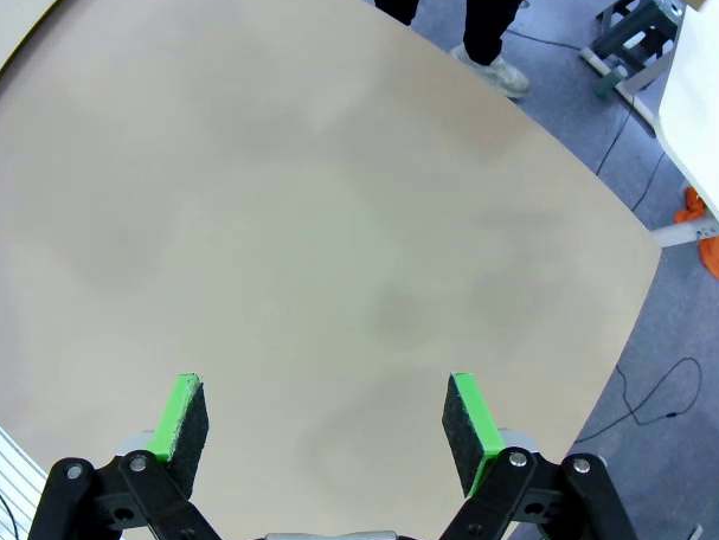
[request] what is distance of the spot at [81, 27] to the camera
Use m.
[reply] About 0.357 m
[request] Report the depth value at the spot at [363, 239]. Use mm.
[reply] About 376 mm
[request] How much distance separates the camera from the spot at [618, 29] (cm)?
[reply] About 131.1 cm
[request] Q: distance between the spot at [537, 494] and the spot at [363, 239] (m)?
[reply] About 0.303 m
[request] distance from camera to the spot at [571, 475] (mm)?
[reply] About 84 mm
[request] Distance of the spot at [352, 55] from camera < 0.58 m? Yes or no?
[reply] Yes
